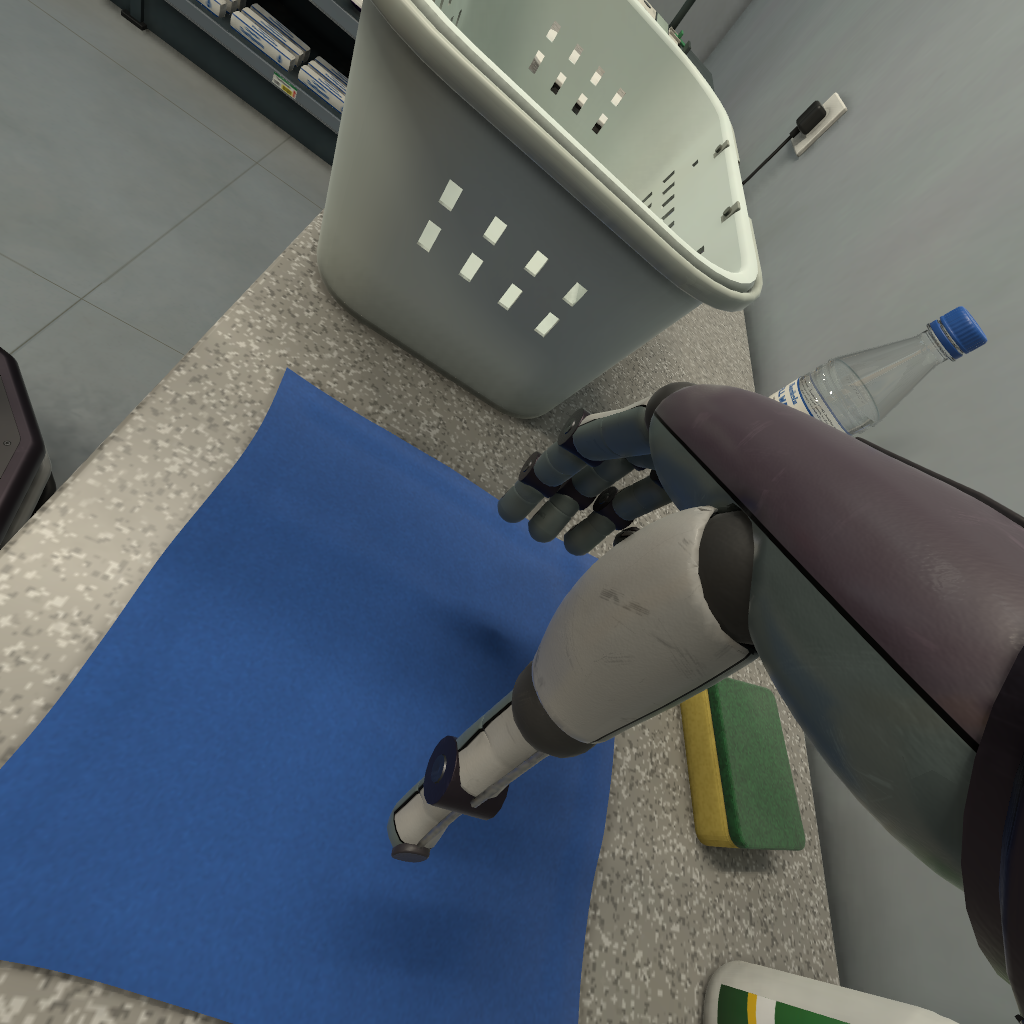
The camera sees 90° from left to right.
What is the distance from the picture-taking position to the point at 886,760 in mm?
55

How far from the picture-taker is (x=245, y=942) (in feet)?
0.57

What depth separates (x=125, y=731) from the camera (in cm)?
17.9

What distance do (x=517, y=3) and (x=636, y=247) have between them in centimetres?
38.6

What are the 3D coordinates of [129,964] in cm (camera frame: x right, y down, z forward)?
(-11.8, 13.9, 15.6)

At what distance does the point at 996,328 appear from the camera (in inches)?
17.63

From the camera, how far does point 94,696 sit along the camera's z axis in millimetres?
177

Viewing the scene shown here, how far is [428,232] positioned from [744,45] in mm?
1671

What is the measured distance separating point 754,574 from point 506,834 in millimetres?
221

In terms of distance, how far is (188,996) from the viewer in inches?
6.29

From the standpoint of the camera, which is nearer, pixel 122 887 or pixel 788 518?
pixel 788 518

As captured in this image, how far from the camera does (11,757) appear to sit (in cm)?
16.1

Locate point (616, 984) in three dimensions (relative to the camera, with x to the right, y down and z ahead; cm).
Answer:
(5.0, 22.5, 24.2)

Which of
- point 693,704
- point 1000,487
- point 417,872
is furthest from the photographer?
point 1000,487

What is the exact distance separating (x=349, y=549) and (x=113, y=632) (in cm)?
9.7

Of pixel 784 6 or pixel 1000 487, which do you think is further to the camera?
pixel 784 6

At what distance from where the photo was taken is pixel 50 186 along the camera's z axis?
47.14 inches

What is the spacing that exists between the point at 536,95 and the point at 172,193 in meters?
1.38

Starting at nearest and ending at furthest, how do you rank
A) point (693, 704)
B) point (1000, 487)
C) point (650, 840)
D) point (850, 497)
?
1. point (850, 497)
2. point (650, 840)
3. point (693, 704)
4. point (1000, 487)

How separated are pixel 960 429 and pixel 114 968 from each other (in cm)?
61.1

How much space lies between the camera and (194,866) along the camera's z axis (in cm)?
17.5

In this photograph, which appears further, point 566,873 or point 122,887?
point 566,873

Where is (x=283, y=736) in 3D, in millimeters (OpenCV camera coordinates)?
(-92, 91, 205)
